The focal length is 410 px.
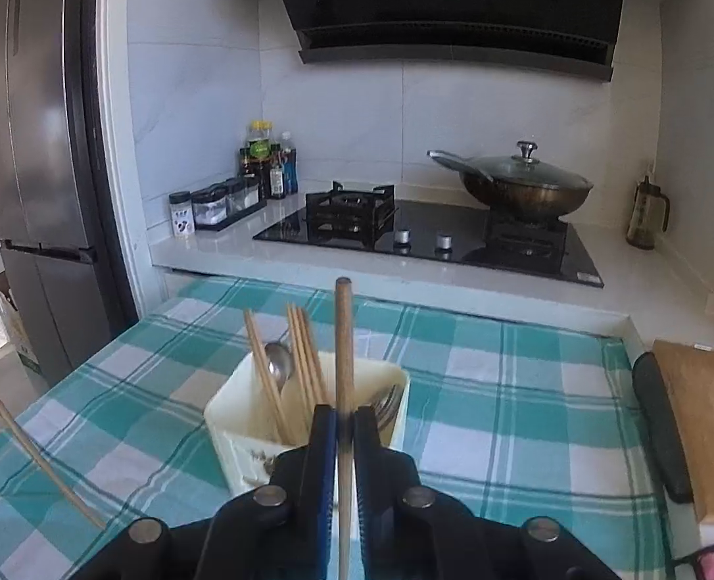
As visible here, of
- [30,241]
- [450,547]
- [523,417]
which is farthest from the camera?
[30,241]

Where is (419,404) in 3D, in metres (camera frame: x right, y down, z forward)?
(0.079, 0.145, 0.494)

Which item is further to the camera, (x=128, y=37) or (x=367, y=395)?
(x=128, y=37)

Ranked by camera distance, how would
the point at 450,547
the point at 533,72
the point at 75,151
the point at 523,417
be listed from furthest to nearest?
the point at 533,72 > the point at 75,151 > the point at 523,417 > the point at 450,547

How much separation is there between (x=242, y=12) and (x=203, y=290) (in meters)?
0.895

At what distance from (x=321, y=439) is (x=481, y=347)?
0.549m

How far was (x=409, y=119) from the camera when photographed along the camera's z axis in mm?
1118

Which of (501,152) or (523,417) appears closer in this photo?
(523,417)

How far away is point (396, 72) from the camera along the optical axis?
3.500 feet

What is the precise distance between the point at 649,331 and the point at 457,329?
331 millimetres

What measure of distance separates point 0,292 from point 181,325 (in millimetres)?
1540

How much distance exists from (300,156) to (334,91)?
24.7 centimetres

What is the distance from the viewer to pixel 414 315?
0.685m

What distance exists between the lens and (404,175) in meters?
1.194

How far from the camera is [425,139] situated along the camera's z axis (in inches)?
44.41

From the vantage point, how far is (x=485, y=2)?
764mm

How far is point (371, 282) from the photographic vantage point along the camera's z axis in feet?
2.377

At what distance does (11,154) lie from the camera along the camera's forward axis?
892mm

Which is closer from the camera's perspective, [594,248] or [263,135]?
[594,248]

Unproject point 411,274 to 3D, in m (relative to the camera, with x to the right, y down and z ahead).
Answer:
(0.098, -0.028, 0.716)

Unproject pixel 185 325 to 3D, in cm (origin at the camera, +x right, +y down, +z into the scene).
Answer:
(-30.2, 6.1, 66.5)

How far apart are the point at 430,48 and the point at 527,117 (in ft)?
1.090

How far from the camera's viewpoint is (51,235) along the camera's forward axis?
945mm
